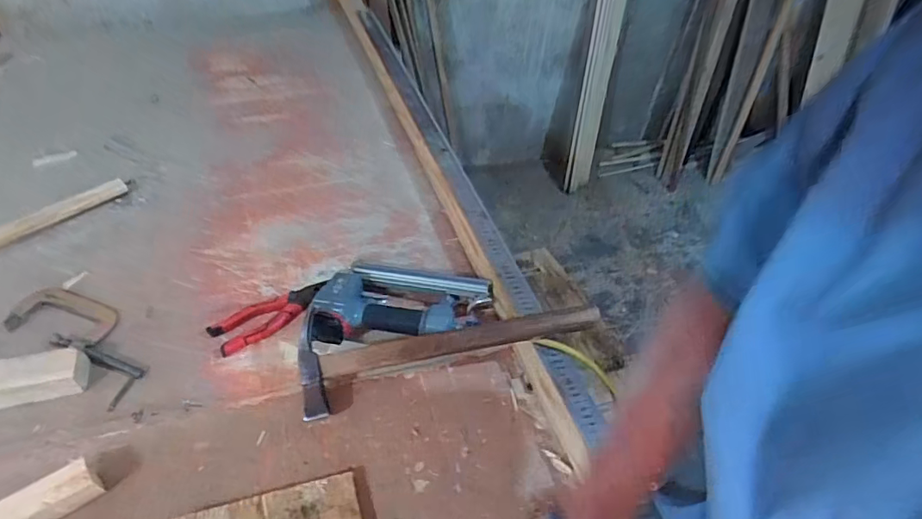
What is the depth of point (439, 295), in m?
0.718
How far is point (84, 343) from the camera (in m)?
0.724
